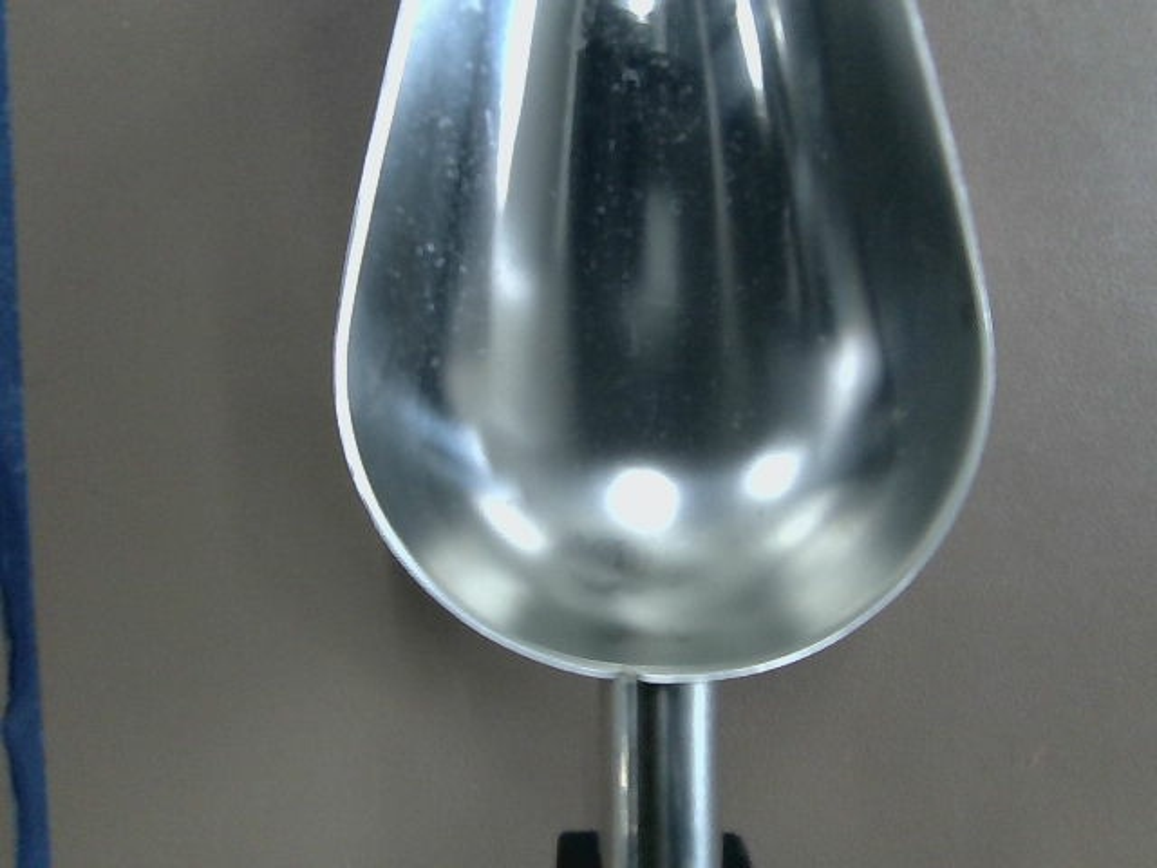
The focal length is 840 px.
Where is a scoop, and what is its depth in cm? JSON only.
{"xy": [664, 333], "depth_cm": 14.5}
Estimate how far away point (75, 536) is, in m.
0.18
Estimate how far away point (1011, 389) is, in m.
0.17
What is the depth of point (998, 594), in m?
0.17
